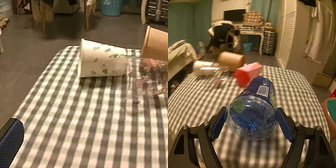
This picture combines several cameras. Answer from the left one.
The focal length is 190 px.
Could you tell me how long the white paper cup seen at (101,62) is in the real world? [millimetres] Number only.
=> 85
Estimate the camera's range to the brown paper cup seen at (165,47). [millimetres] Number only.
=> 325
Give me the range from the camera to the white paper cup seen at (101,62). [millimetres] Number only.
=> 315
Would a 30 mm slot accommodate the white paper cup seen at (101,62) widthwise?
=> no
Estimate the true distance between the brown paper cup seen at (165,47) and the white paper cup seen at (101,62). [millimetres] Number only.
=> 120
